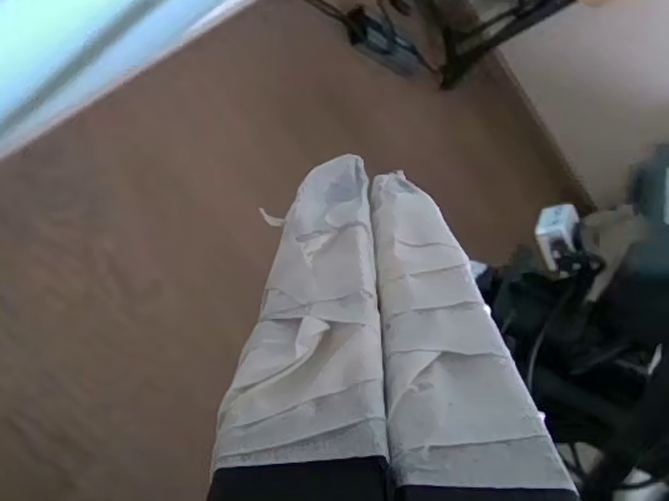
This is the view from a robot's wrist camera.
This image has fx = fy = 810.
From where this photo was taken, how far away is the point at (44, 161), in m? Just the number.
1.22

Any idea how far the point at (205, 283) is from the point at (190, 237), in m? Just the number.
0.08

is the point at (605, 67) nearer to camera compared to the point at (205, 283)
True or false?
False

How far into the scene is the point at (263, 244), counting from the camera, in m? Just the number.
1.55

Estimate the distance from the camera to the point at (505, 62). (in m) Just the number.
2.75

